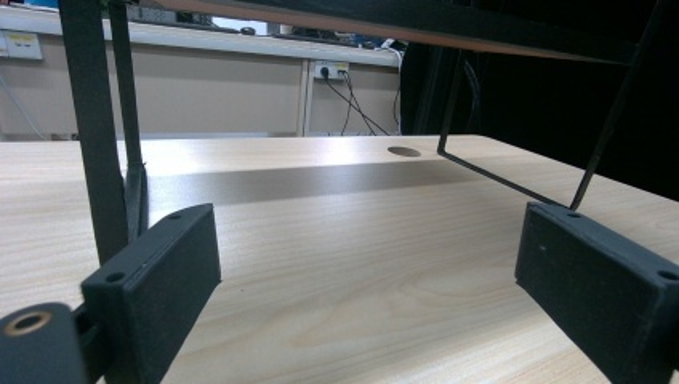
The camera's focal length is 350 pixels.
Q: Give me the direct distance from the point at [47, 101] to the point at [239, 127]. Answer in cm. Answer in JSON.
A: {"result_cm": 58.1}
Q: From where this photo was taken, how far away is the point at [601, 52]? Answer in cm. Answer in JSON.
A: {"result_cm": 25.8}
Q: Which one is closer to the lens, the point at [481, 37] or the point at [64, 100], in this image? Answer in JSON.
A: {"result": "point at [481, 37]"}
